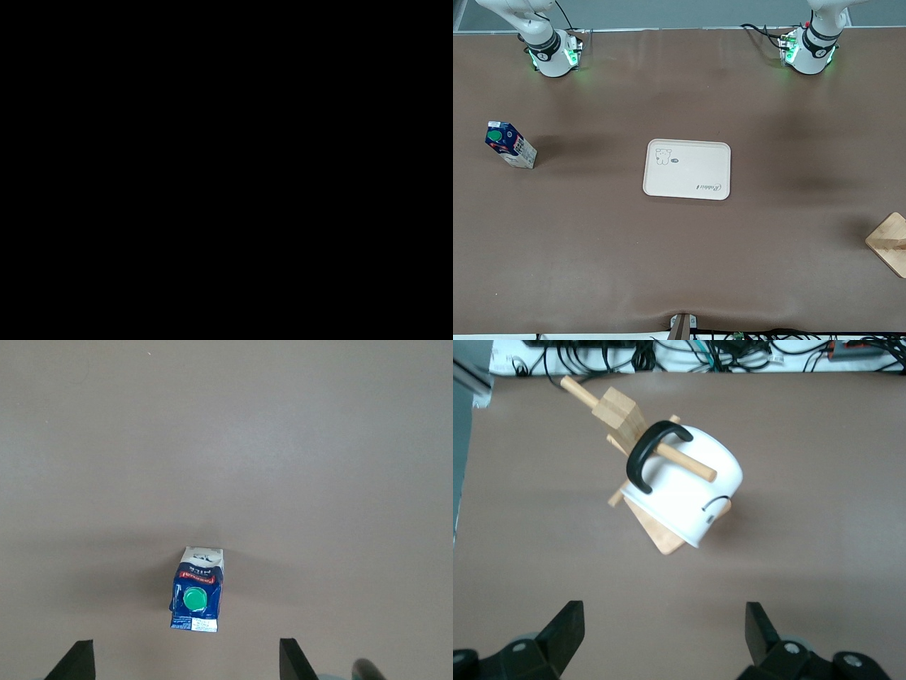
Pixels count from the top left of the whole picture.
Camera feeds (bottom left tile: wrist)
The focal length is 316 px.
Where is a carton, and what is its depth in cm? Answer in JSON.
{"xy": [197, 591], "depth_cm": 44.5}
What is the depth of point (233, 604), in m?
0.656
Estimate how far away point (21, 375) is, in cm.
60.1
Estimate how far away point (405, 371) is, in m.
0.578
